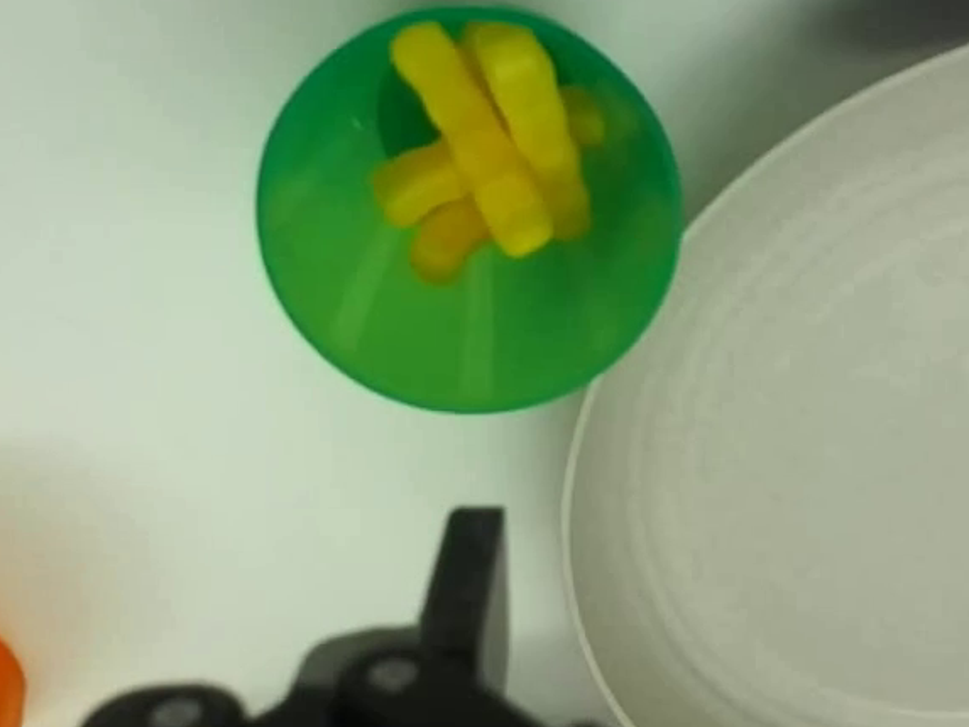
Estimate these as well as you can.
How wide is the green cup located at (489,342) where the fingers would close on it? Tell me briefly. The real width of the green cup located at (489,342) is roughly 8.0 centimetres.
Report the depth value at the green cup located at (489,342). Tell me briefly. The range from the camera to the green cup located at (489,342) is 26.4 centimetres.
